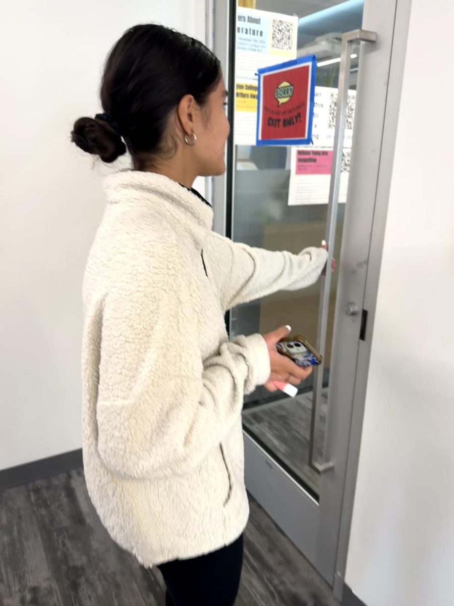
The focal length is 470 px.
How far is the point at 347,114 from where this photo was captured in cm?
127

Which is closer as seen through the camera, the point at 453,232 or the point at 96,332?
the point at 96,332

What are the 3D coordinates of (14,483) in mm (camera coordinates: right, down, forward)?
(-987, 838, 2176)

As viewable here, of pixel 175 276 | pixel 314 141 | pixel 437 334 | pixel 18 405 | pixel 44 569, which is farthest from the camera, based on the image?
pixel 18 405

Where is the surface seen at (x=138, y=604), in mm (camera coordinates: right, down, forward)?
(-300, 1025, 1596)

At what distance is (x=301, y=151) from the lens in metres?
1.52

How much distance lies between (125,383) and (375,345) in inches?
31.0

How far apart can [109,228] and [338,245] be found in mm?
818

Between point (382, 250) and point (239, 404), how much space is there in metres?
0.63

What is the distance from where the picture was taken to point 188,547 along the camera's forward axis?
907 millimetres

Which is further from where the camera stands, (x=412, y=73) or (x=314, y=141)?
(x=314, y=141)

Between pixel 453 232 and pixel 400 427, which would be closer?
pixel 453 232

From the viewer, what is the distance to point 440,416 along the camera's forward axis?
113 cm

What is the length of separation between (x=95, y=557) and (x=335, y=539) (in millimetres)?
912

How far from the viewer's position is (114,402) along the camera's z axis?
28.8 inches

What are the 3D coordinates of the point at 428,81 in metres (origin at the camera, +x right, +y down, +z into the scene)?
(0.44, -0.49, 1.03)

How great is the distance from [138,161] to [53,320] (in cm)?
139

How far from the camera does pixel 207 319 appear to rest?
0.85 meters

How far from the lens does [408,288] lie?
116 centimetres

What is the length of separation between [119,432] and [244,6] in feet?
5.61

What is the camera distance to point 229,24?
1847 mm

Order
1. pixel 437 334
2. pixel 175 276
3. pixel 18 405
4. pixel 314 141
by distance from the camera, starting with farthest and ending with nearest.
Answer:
pixel 18 405 > pixel 314 141 > pixel 437 334 > pixel 175 276

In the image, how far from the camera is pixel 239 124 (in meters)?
1.88
